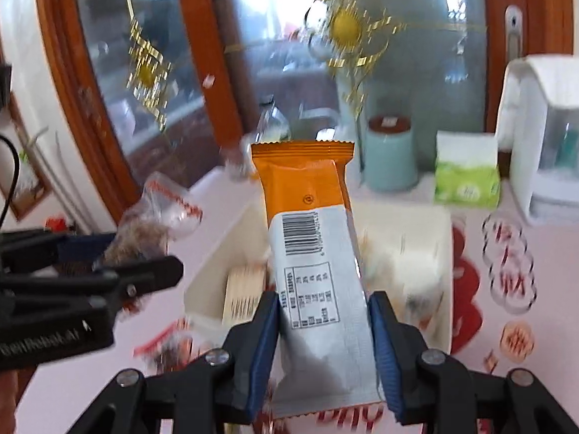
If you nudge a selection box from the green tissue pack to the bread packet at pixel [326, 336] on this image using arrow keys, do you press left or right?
left
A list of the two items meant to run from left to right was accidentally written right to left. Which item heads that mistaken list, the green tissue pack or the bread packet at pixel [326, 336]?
the green tissue pack
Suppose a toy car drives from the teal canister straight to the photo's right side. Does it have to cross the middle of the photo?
no
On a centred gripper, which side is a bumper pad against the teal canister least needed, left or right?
left
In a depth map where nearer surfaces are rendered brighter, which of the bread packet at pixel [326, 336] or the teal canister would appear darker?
the teal canister
